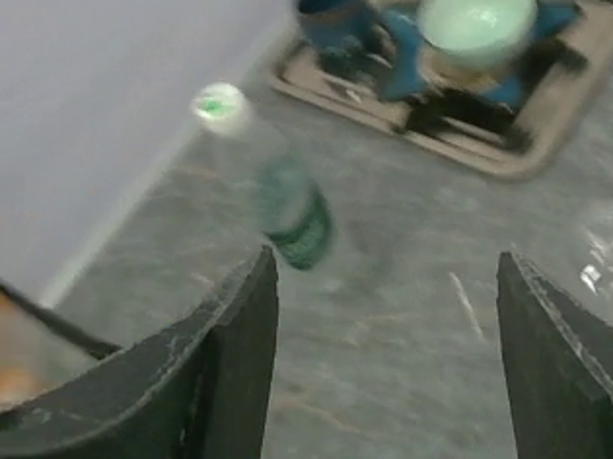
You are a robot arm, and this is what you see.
Input: Guess how far the spot at pixel (178,230) is from the lens. In cm, please.
Output: 78.7 centimeters, roughly.
Input: How far is the spot at pixel (360,282) away from the spot at pixel (382,26) in cm?
Output: They're about 31.7 centimeters apart.
Input: Using depth, how far is the spot at pixel (259,179) from the spot at pixel (82,403) in cm?
Output: About 48.1 centimeters apart.
Input: How far is the spot at pixel (259,179) from me, looking through this camera in cm?
Output: About 56.1 centimeters.
Input: Kindly provide the distance between the spot at pixel (178,230) and the spot at pixel (390,76). In cm, please.
Output: approx 26.3 centimeters
Input: From where this photo was taken, how far away is the spot at pixel (82,403) in cm?
Output: Its depth is about 8.4 centimeters.
